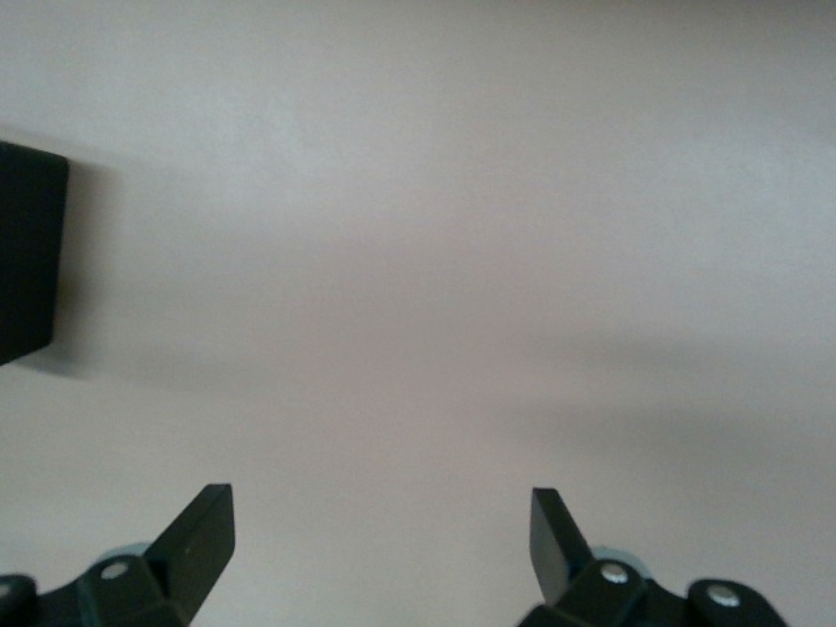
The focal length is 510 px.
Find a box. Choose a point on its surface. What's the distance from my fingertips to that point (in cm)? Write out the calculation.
Where the fingertips would meet: at (388, 499), depth ~ 16.4 cm
Box: at (26, 255), depth ~ 52.4 cm
Ahead = object depth - fingertip depth = 52.4 - 16.4 = 36.0 cm
Right of the fingertips ~ -40.2 cm
Down from the fingertips ~ -12.3 cm
Total distance = sqrt(ahead**2 + right**2 + down**2) = sqrt(36.0**2 + (-40.2)**2 + (-12.3)**2) = 55.3 cm
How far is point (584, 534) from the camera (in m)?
0.573
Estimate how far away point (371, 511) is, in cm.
59.3
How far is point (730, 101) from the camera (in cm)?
48.4
